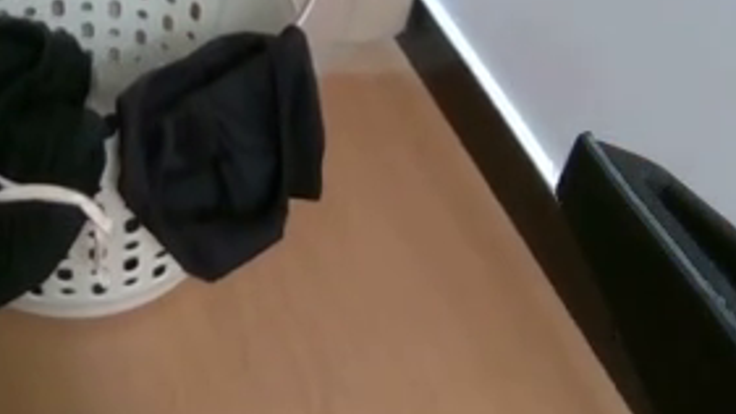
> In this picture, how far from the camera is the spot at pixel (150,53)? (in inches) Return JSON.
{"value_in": 38.3}
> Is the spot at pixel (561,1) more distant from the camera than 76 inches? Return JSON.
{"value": false}
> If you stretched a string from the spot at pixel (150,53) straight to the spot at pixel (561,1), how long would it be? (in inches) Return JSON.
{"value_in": 17.8}
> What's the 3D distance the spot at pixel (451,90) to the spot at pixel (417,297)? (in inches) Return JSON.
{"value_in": 11.6}
